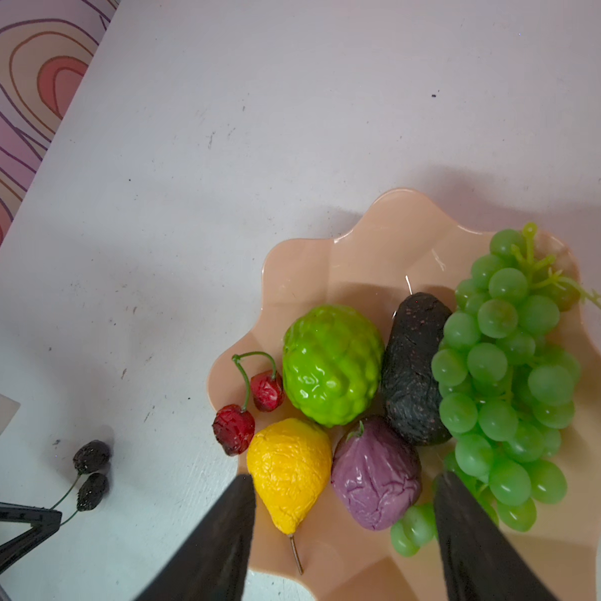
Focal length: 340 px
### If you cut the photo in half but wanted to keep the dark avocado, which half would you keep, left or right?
right

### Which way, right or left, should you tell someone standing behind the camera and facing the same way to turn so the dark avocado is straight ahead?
right

